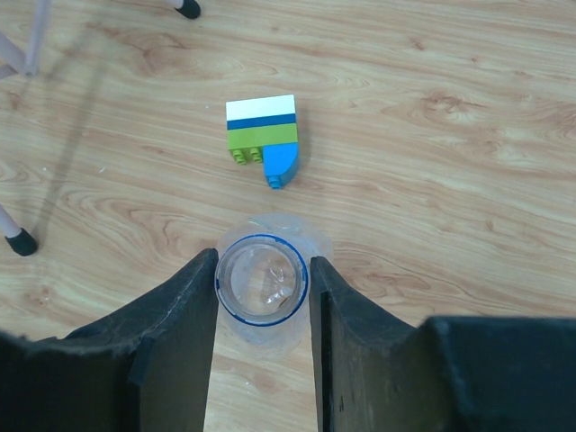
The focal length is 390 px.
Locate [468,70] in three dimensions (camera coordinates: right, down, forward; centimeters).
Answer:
(17.8, -14.4, 38.2)

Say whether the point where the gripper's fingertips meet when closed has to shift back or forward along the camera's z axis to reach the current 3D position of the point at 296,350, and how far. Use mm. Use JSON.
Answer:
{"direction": "forward", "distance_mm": 182}

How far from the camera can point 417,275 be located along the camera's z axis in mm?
339

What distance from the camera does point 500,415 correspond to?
1.13 inches

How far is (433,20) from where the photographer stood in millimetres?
399

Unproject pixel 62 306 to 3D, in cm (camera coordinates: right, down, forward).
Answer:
(-21.3, 8.5, 35.8)

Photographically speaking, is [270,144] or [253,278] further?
[270,144]

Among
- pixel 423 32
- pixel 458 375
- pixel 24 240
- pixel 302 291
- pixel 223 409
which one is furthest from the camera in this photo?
pixel 423 32

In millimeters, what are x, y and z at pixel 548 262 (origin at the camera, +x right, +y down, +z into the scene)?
(223, 40, 333)

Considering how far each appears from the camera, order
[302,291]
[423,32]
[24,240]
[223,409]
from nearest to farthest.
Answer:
[302,291], [223,409], [24,240], [423,32]

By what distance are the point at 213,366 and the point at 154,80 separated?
0.976 ft

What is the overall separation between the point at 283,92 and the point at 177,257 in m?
0.20

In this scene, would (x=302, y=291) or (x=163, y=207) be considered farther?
(x=163, y=207)

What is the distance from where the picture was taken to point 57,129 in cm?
40.5

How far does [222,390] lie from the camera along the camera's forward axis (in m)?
0.33

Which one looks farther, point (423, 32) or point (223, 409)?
point (423, 32)

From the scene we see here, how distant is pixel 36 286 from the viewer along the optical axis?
365 millimetres

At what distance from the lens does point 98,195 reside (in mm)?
383

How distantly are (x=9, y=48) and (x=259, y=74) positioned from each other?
0.793 feet

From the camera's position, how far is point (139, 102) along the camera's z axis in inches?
15.93

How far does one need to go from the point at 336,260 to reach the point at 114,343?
294 mm

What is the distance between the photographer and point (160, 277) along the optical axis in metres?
0.36

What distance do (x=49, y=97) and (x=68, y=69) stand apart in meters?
0.04

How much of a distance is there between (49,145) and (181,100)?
0.490 ft

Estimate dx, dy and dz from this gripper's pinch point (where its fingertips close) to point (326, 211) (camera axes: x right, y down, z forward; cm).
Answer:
(4.4, -2.1, 21.0)

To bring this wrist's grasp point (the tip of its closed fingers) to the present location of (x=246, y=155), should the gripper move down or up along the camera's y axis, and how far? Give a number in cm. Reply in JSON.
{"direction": "up", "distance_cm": 7.4}

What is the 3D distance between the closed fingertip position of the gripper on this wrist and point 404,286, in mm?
222
